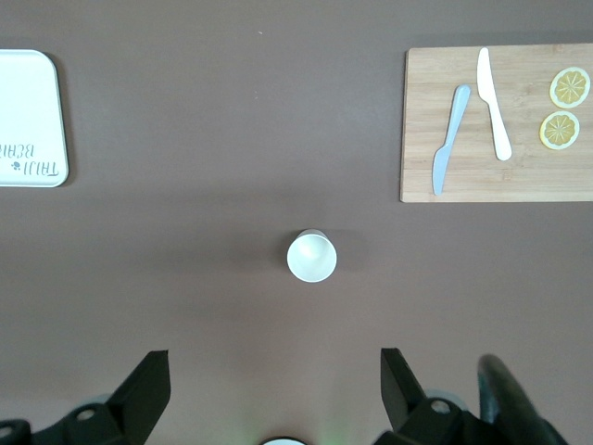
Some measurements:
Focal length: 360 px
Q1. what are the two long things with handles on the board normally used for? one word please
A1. cutting

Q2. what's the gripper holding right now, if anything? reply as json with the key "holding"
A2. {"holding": null}

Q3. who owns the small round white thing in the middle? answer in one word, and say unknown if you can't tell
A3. unknown

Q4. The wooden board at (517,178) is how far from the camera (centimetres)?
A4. 58.5 cm

